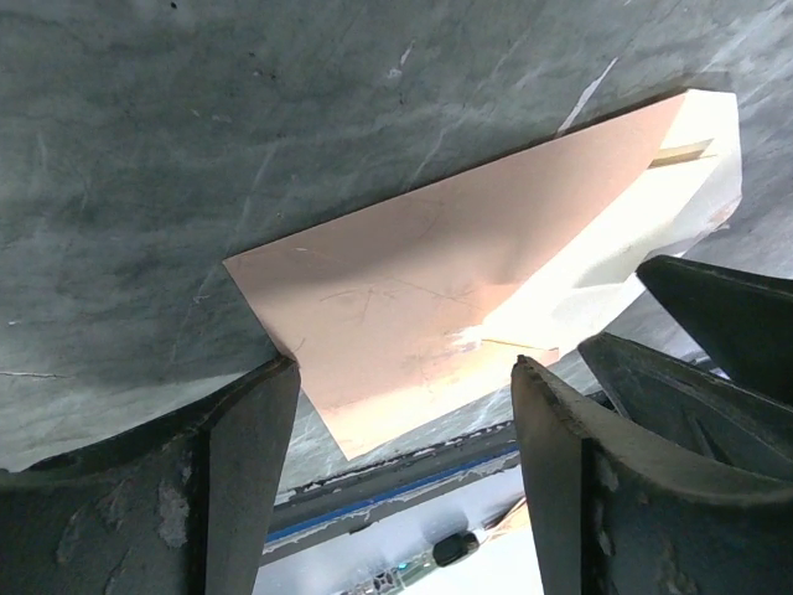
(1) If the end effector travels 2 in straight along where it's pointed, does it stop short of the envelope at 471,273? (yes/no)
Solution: no
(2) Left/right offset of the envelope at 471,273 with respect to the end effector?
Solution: Best guess: 20 mm right.
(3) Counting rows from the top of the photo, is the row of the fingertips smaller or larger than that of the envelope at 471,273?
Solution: The row number is larger for the fingertips.
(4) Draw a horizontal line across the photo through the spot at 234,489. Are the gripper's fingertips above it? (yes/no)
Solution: Yes.
